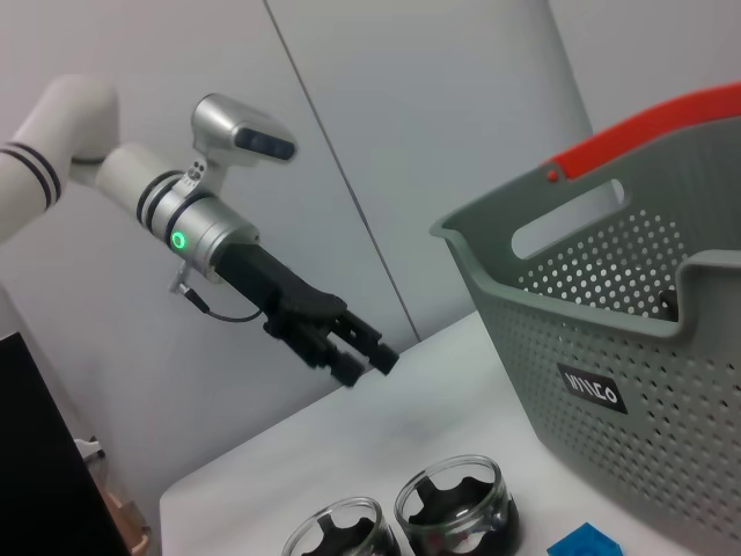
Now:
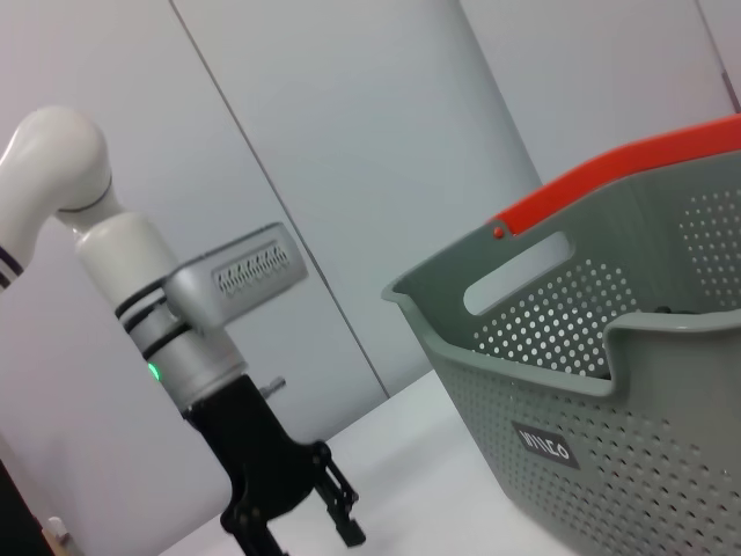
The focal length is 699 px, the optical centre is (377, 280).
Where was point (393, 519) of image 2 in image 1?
[422, 456]
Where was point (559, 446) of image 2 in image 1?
[608, 390]
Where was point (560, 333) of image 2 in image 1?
[607, 283]
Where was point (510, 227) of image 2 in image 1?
[564, 171]
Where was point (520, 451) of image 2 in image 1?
[563, 394]
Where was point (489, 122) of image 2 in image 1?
[544, 65]
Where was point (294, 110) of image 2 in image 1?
[345, 41]
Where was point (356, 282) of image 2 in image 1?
[396, 223]
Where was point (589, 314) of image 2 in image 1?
[638, 266]
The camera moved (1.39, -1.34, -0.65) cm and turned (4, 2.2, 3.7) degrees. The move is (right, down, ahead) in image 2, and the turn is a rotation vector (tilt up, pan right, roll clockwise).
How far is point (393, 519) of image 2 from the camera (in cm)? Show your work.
Match in image 1: (422, 456)
Lens distortion: small
Corrected for the turn = (422, 456) rotated by (-4, -2.2, -3.7) degrees = (409, 506)
Disparity in x = 409 - 393 = 16 px
Pixels from centre = 409 - 377 = 32 px
Depth = (focal length * move right - pixels from centre * move ahead) / disparity = (699 * 1.39 - 32 * (-0.65)) / 16 = (971.61 - (-20.8)) / 16 = 992.41 / 16 = 62.0 cm
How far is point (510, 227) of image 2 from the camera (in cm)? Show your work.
Match in image 1: (564, 171)
Lens distortion: small
Corrected for the turn = (564, 171) rotated by (-4, -2.2, -3.7) degrees = (528, 211)
Disparity in x = 528 - 510 = 18 px
Pixels from centre = 528 - 377 = 151 px
Depth = (focal length * move right - pixels from centre * move ahead) / disparity = (699 * 1.39 - 151 * (-0.65)) / 18 = (971.61 - (-98.15)) / 18 = 1069.76 / 18 = 59.4 cm
